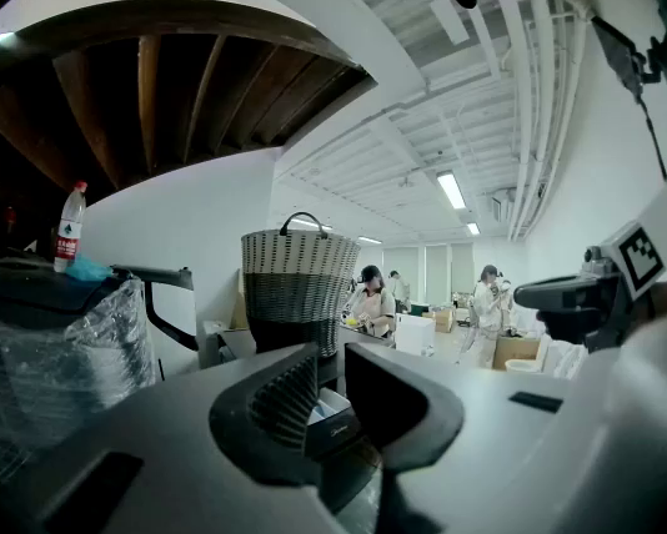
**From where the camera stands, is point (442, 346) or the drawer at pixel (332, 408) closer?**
the drawer at pixel (332, 408)

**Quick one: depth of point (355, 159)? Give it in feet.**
7.2 ft

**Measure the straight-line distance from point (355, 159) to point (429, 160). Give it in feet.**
3.2 ft

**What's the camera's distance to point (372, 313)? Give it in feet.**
6.2 ft

